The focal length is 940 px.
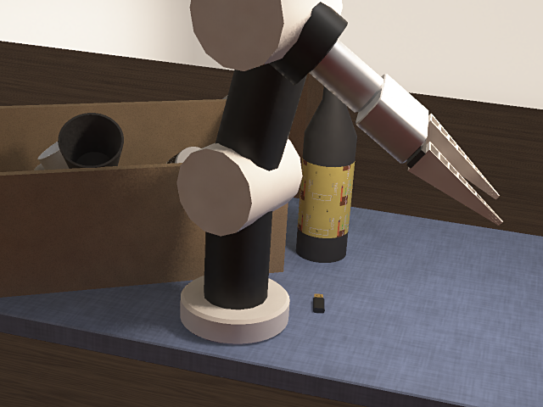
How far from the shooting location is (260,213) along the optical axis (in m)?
1.110

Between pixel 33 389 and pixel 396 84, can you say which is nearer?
pixel 396 84

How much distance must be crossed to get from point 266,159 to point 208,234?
0.129 metres

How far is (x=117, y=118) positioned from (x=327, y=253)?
402 millimetres

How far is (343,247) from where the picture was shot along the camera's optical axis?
1.394 metres

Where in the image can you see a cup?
(91, 142)

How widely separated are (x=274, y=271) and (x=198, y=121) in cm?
32.2

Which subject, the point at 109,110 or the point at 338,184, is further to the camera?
the point at 109,110

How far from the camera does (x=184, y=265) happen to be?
1.301 metres

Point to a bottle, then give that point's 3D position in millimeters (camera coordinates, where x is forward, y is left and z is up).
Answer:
(327,182), at (1339, -79, 29)

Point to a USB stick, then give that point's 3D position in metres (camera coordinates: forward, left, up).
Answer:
(318, 303), at (1.252, -0.062, -0.133)

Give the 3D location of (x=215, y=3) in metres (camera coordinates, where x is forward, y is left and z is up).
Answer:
(0.897, 0.053, 0.190)

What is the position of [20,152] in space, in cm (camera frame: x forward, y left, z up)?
(146.7, 38.8, 8.0)

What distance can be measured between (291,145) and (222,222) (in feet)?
0.442

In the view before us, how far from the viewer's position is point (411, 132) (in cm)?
91.2

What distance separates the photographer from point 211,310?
1163mm

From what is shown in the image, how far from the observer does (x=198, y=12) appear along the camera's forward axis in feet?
2.987

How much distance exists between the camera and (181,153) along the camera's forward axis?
55.04 inches

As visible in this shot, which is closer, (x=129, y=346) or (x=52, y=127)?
(x=129, y=346)

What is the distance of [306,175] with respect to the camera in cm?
135.3
